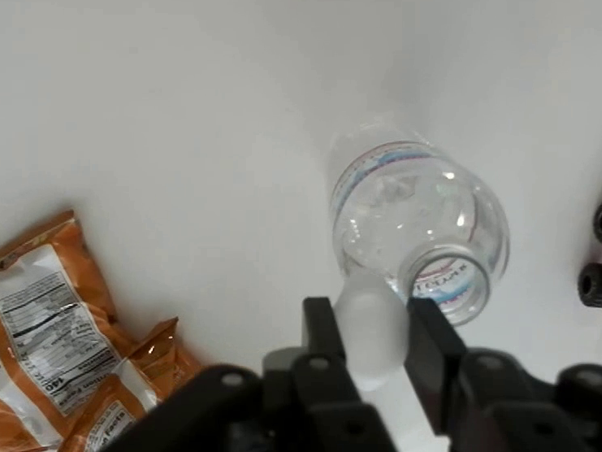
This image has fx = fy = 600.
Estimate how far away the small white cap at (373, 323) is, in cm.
17.2
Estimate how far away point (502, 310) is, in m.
0.385
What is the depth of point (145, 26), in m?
0.335
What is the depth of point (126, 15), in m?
0.334
